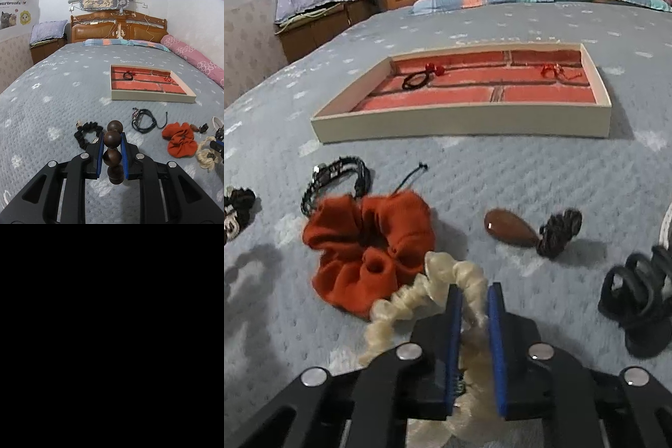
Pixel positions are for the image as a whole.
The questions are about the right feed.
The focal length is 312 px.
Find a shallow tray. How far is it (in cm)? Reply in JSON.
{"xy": [462, 127], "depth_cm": 30.0}
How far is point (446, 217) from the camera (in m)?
0.225
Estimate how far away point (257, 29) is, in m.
1.375
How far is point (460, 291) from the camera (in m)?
0.110
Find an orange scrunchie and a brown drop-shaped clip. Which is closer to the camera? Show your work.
Orange scrunchie: at (366, 250), depth ≈ 17.3 cm
Brown drop-shaped clip: at (510, 227), depth ≈ 20.1 cm
Comparison: 17.3 < 20.1
Closer: orange scrunchie
